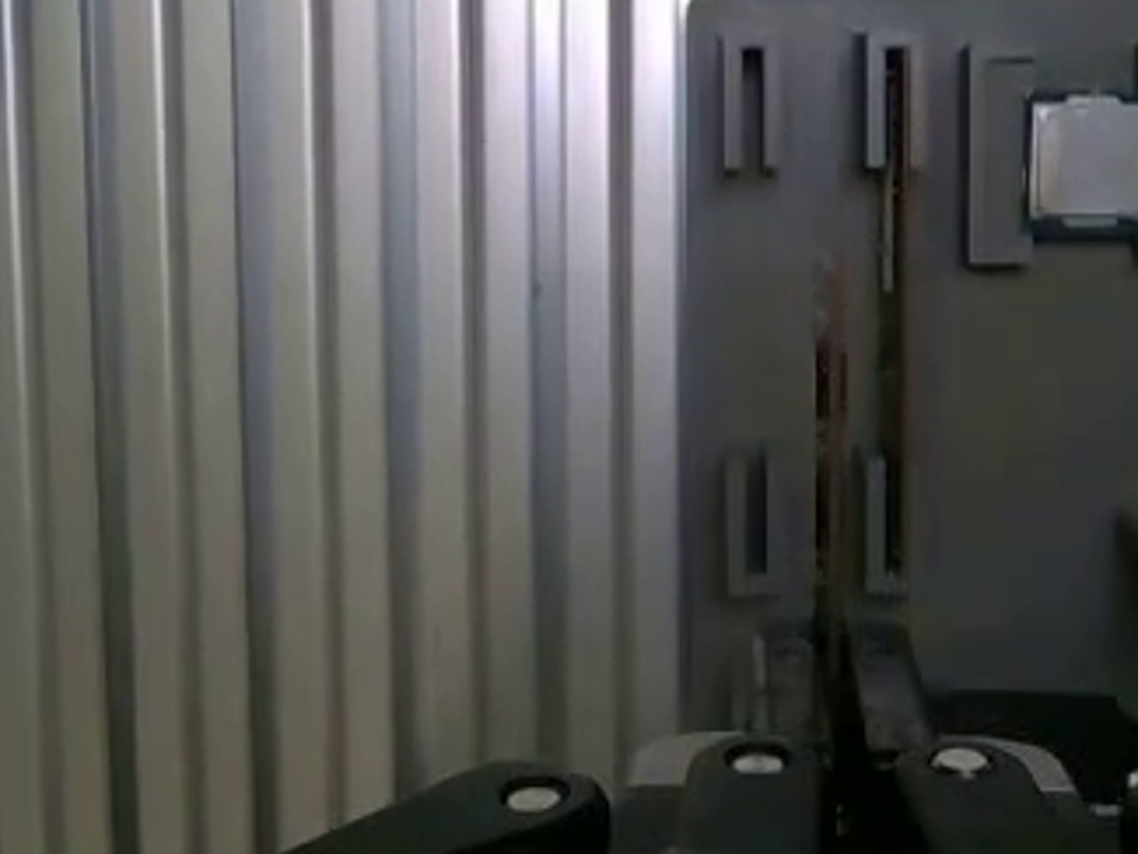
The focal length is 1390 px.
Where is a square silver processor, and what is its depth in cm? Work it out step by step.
Location: (1094, 145)
Edge pixels: (1094, 96), (1094, 229)
Span in the image = 229 − 96 = 133 px
Physical span ≈ 3.4 cm
Depth = focal length × physical span / span in the image = 1390 × 3.4 / 133 = 35.5 cm
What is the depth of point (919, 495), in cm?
37.5
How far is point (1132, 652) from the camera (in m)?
0.38
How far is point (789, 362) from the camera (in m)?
0.37
